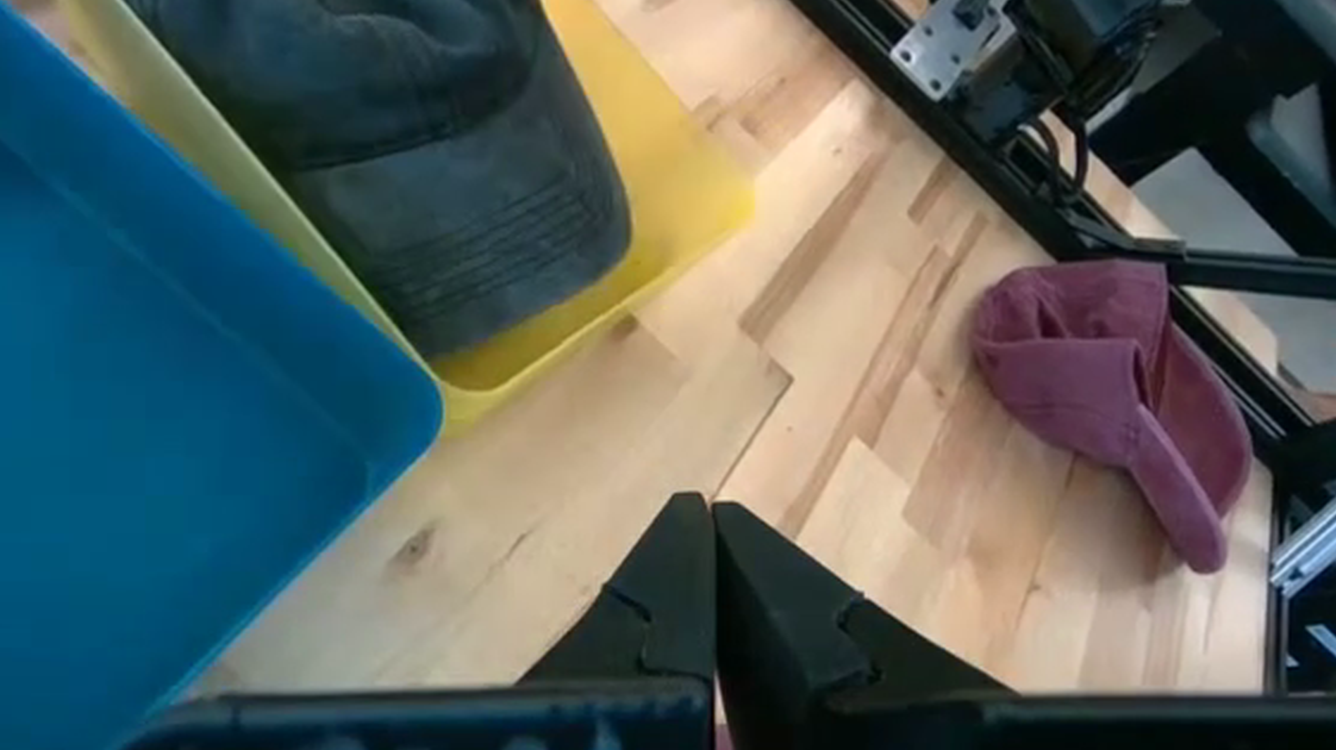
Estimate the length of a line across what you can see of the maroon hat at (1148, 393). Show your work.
Actual size ≈ 20.3 cm
Edge pixels: (1010, 276), (1246, 477)
Size in the image = √((1246 − 1010)² + (477 − 276)²) = 310 px
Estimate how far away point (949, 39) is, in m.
0.550
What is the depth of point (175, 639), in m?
0.262
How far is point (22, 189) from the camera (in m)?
0.306
